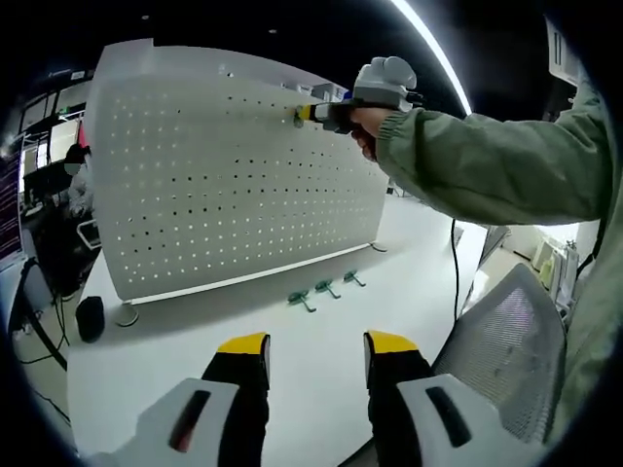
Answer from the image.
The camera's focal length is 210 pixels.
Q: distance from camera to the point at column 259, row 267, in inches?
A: 15.9 inches
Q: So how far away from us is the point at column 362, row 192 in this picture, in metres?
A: 0.534 metres
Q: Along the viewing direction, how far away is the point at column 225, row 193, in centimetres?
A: 30.6 centimetres
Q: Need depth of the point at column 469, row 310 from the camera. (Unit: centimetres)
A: 33.5 centimetres
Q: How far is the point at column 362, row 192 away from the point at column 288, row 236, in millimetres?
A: 243 millimetres
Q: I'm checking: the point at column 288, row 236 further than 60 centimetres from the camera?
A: no
